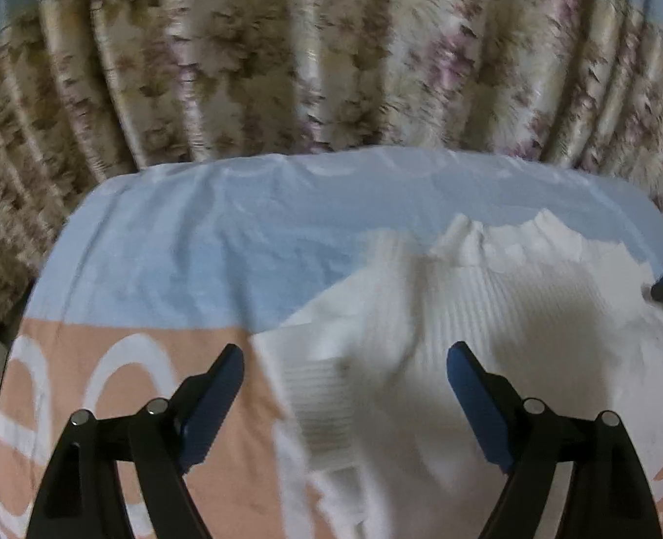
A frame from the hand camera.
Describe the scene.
A white ribbed knit garment lies on a surface covered with a blue and orange sheet that has white markings. Behind it hangs a gathered curtain with a floral pattern. Two dark gripper fingers reach in from the bottom of the view.
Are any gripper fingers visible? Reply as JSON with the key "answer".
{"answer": "yes"}
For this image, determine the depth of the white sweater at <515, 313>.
20.5 centimeters
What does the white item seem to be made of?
It seems to be made of soft knitted fabric.
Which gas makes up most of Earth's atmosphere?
Nitrogen makes up most of Earth's atmosphere.
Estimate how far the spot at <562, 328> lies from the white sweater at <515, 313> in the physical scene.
5.1 centimeters
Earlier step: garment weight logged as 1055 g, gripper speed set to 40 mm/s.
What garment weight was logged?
The logged garment weight was 1055 g.
